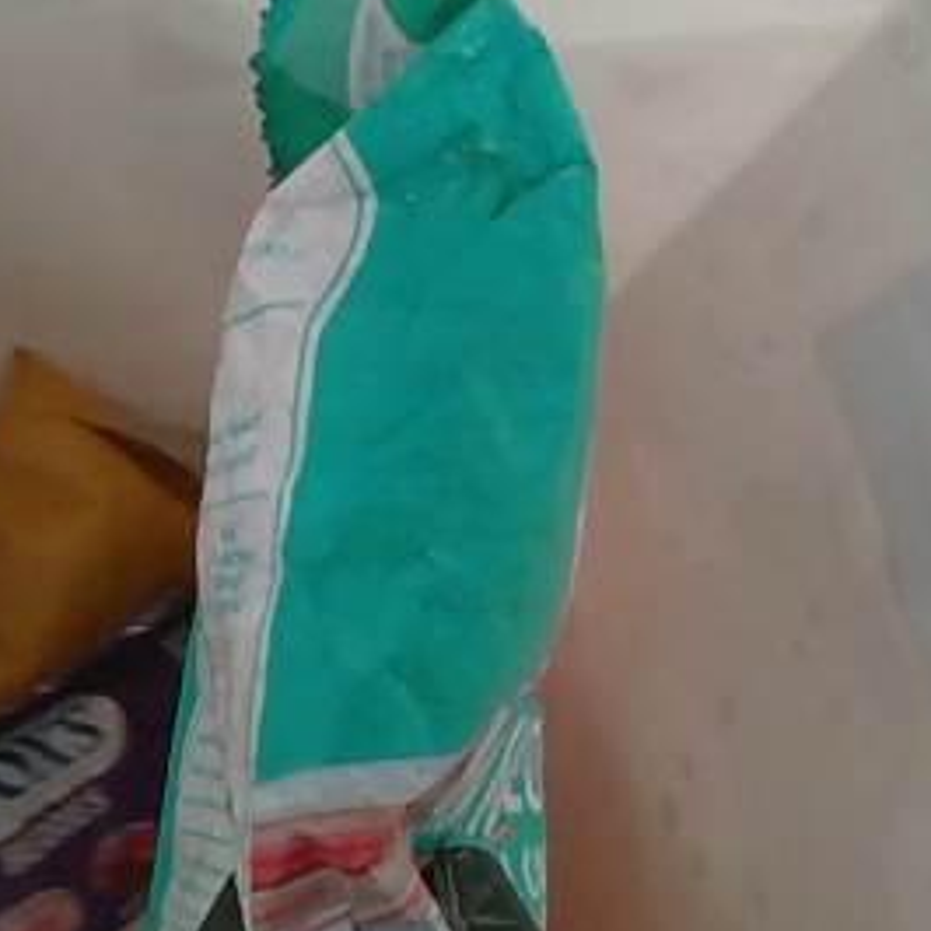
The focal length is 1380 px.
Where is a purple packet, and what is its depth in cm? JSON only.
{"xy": [5, 838], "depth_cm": 22.9}
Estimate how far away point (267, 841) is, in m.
0.079
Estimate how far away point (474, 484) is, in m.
0.085
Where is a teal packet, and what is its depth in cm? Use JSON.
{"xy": [407, 355], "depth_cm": 8.7}
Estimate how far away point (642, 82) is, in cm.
16.0
